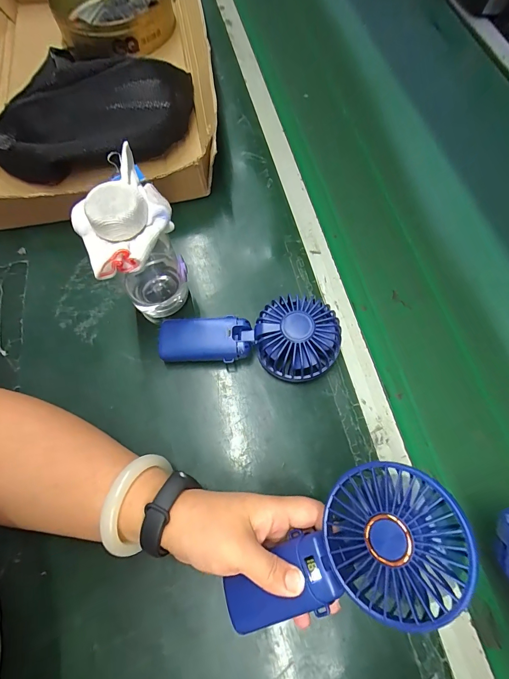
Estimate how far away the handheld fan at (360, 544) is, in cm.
22.9
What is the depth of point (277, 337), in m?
0.318
